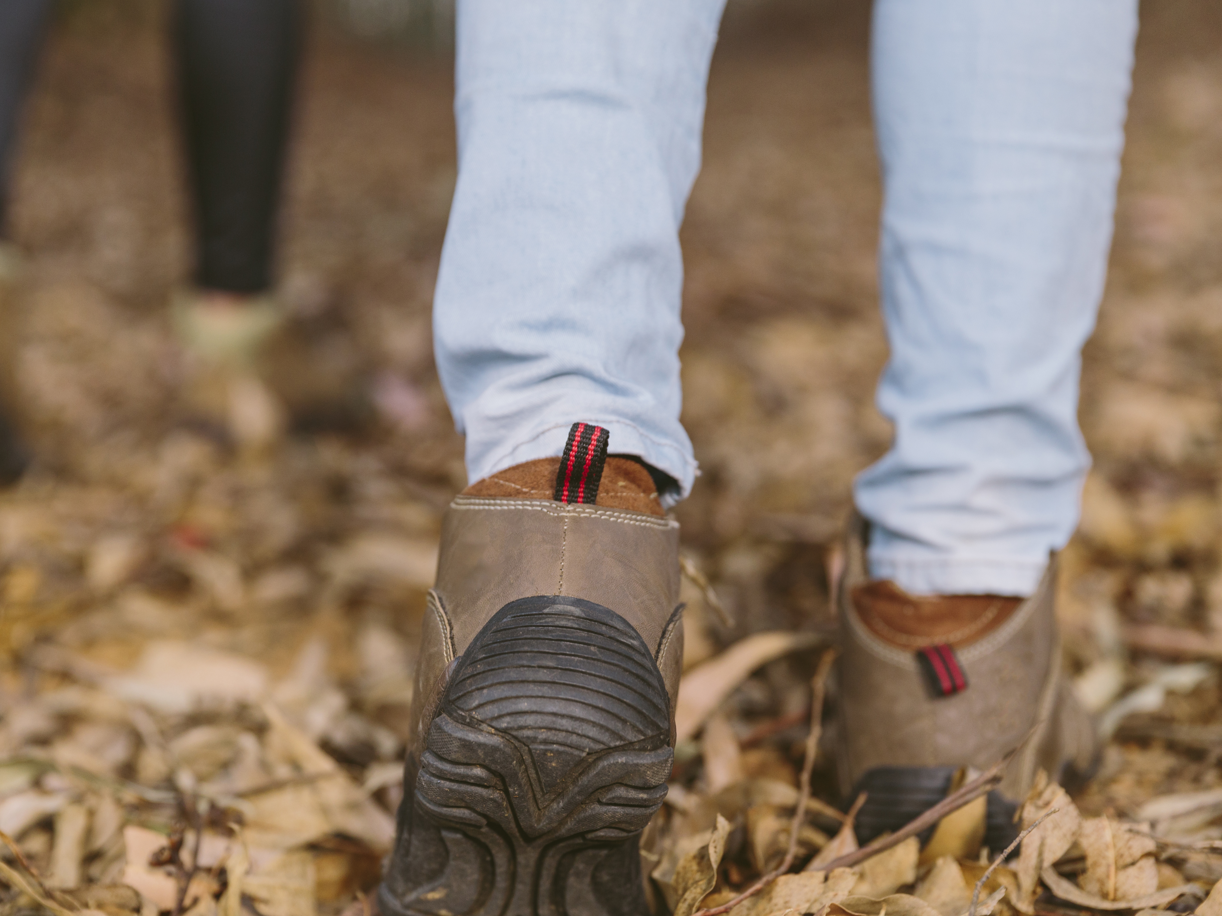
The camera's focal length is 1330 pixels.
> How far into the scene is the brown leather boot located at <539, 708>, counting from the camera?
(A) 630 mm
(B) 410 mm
B
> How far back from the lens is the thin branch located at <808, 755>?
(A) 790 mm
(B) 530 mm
B
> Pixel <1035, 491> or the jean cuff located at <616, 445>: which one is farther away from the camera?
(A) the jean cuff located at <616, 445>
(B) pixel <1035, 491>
B
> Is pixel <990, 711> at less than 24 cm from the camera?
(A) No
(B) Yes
A
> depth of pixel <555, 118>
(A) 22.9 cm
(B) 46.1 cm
B
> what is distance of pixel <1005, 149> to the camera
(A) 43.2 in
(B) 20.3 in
B
